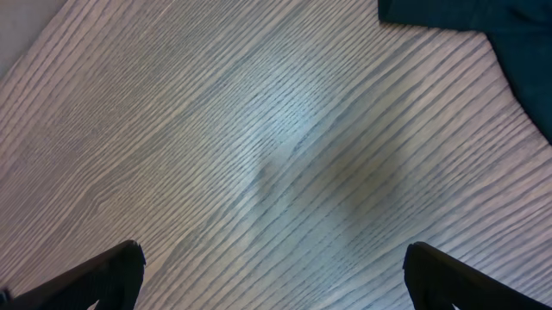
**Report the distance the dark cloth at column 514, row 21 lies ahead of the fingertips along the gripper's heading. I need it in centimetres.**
It's 16.0 centimetres.

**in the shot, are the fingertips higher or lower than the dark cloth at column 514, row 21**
The fingertips are lower in the shot.

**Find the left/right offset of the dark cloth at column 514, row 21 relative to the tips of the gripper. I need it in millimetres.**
Something like 180 millimetres to the right.

